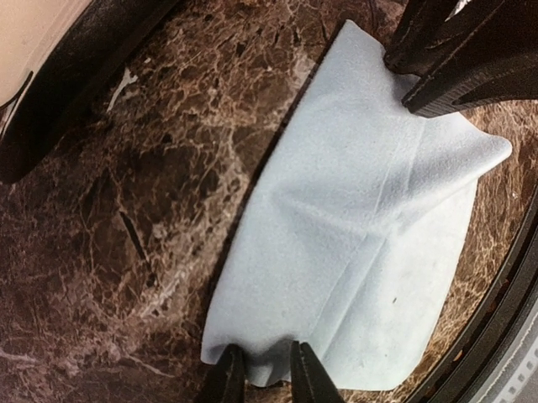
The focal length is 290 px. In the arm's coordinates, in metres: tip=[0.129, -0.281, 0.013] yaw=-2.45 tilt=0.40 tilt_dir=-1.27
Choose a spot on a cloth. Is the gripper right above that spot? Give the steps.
Cloth: at (348, 243)
Spot straight below the gripper: (267, 351)
Gap right in the picture ≈ 0.029 m
Gap up in the picture ≈ 0.040 m
Picture right, in the arm's axes = (cos(yaw), sin(yaw)) = (cos(-2.45), sin(-2.45)) = (-0.770, -0.638)
Picture up, in the arm's axes = (-sin(yaw), cos(yaw)) = (0.638, -0.770)
Move = gap right × picture right + gap up × picture up = 0.029 × (-0.770, -0.638) + 0.040 × (0.638, -0.770) = (0.003, -0.049) m
New position = tip + move = (0.129, -0.281) + (0.003, -0.049) = (0.132, -0.330) m
Distance to move = √(0.003² + (-0.049)²) = 0.049 m
Lined up (within 0.02 m)? 0.049 ≥ 0.02, so no
